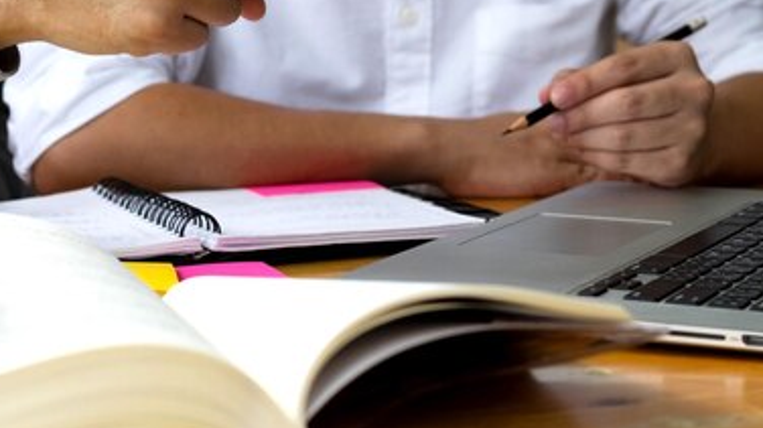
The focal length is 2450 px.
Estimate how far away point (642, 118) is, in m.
1.295
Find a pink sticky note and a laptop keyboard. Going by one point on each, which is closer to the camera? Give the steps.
Pink sticky note: pixel (315, 187), depth ≈ 130.1 cm
Laptop keyboard: pixel (757, 260), depth ≈ 105.8 cm
Compare the depths: 105.8 < 130.1
Closer to the camera: laptop keyboard
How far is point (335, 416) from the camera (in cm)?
86.2
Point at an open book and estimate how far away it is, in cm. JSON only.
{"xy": [234, 216], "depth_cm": 118.0}
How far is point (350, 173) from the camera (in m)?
1.353
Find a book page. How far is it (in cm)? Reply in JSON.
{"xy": [335, 319], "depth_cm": 84.3}
